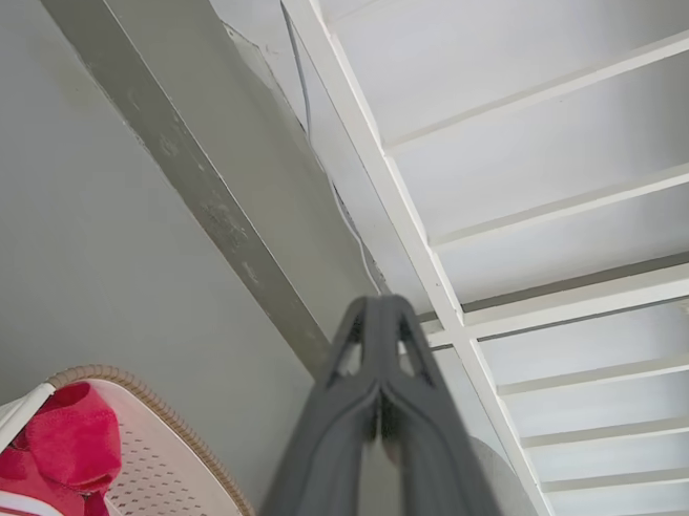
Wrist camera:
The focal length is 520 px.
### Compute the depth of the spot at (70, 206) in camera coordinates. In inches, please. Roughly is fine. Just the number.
23

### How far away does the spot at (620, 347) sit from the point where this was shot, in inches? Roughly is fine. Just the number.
45

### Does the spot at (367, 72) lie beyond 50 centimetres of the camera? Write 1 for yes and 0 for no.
1

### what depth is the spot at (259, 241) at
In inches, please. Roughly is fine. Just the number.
30

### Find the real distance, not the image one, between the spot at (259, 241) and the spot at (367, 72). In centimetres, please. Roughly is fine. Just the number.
43

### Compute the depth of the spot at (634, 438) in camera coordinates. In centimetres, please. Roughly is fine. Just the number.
114

